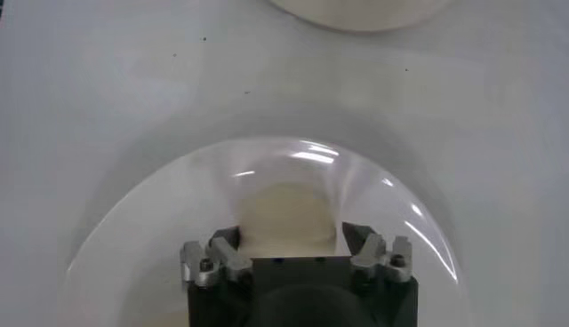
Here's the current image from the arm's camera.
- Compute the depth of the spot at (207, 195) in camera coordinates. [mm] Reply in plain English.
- It's roughly 230 mm from the lens.
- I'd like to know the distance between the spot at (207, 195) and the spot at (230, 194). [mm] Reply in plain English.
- About 18 mm, straight-line.
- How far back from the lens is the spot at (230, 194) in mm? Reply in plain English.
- Around 234 mm.
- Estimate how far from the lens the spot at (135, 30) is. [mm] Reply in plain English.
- Somewhere near 250 mm.
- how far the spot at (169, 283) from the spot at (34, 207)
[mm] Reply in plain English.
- Roughly 120 mm in a straight line.
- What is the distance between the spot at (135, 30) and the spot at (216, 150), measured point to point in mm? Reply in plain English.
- It's about 131 mm.
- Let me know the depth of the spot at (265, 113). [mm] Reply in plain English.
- Estimated at 257 mm.
